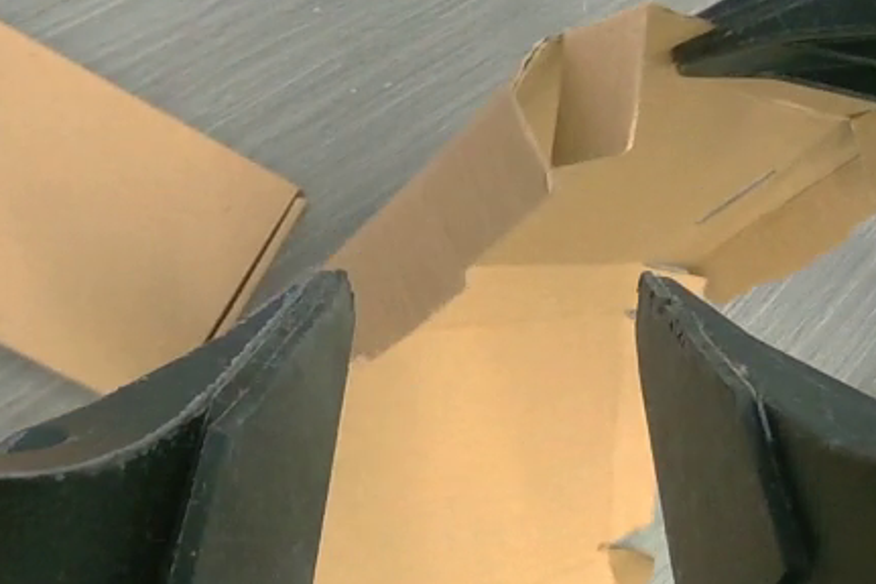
Robot, is the paper box near (492, 473) under 50cm from your finger tips? Reply YES or NO.
Answer:
YES.
